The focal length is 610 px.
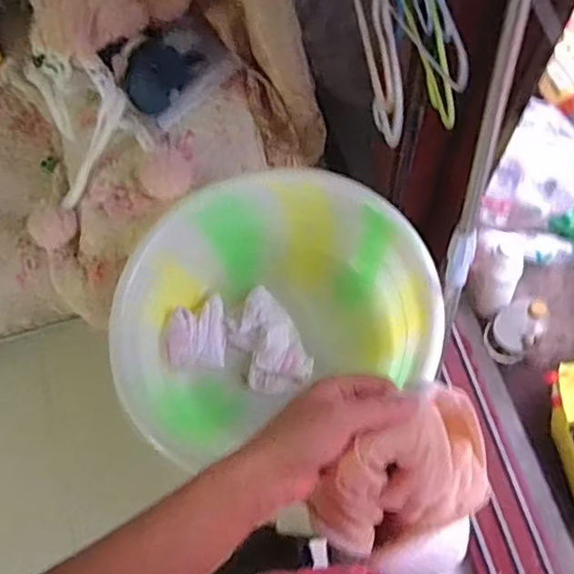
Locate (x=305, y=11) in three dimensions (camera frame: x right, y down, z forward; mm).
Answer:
(43, -623, 1373)

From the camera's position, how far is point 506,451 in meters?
1.266

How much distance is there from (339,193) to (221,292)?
265 mm

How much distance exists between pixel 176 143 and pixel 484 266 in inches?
27.48

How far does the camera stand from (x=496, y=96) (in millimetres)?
586

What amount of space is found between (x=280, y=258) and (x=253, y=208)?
0.103m

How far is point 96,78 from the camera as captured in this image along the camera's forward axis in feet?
3.097

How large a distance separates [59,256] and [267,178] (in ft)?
1.270

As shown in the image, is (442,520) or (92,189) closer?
(442,520)

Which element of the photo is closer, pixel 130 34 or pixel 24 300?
pixel 130 34

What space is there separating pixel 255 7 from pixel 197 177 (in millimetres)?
283

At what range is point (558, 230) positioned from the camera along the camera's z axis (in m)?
1.456

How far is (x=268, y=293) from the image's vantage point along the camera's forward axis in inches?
41.51

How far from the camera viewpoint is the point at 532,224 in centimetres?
140.1

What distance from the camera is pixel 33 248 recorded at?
3.468 ft

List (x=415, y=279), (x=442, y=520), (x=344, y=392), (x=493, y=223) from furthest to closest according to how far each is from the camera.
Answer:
1. (x=493, y=223)
2. (x=415, y=279)
3. (x=442, y=520)
4. (x=344, y=392)

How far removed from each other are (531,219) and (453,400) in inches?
35.39

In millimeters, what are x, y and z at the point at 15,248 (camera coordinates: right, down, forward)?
(-459, -67, 1063)

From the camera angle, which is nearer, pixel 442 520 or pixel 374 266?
pixel 442 520

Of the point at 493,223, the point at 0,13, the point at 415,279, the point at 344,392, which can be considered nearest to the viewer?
the point at 344,392

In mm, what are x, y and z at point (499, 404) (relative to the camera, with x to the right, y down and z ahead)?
(455, 250, 1288)

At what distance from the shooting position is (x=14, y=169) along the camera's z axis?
1.109 m

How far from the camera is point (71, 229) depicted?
1037 mm
